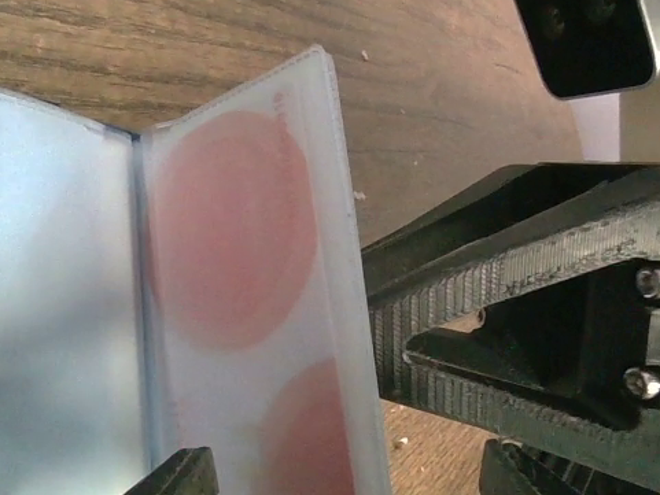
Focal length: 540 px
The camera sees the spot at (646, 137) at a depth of 148 millimeters.
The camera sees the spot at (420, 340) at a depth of 118 millimeters.
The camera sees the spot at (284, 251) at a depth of 111 millimeters.
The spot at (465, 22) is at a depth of 394 millimeters.
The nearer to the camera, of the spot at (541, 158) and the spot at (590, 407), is the spot at (590, 407).
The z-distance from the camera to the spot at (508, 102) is 430 millimeters.
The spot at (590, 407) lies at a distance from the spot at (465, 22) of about 347 millimeters.
